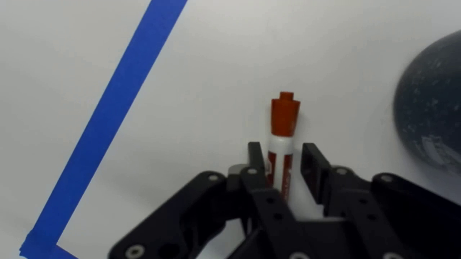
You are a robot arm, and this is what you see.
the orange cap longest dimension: 3 cm.
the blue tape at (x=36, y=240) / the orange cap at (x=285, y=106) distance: 23 cm.
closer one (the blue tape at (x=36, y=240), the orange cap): The orange cap.
